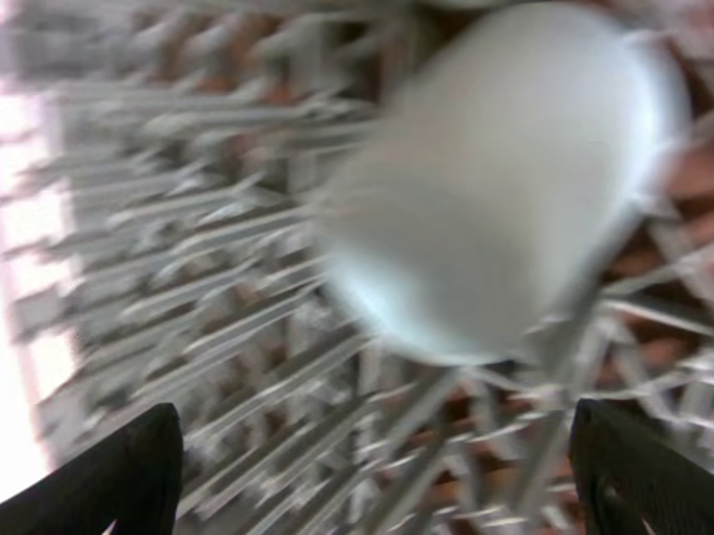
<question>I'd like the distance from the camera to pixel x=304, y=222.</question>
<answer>26.6 centimeters or so.</answer>
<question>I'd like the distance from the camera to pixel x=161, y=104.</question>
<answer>30.3 centimeters or so.</answer>
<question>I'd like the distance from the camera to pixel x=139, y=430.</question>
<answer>8.7 centimeters or so.</answer>
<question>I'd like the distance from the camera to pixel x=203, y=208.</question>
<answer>30.9 centimeters or so.</answer>
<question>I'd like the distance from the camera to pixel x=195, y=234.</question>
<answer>32.0 centimeters or so.</answer>
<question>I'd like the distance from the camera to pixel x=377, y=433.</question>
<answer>28.2 centimeters or so.</answer>
